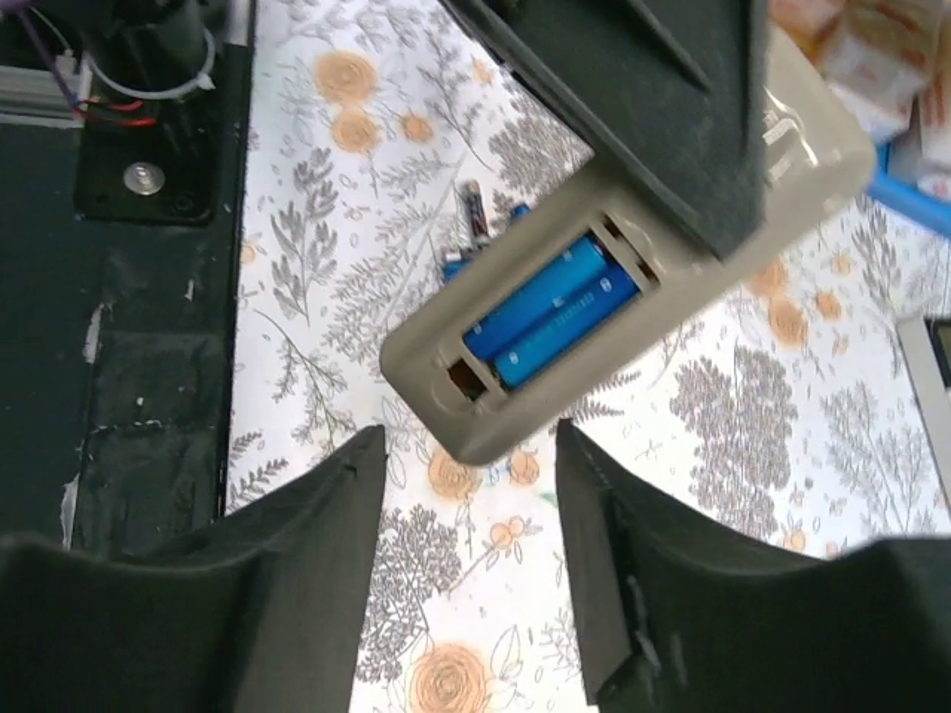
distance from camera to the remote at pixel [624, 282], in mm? about 146 millimetres
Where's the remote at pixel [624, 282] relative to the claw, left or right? right
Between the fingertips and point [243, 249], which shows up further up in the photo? point [243, 249]
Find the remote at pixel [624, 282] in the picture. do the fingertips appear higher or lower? lower
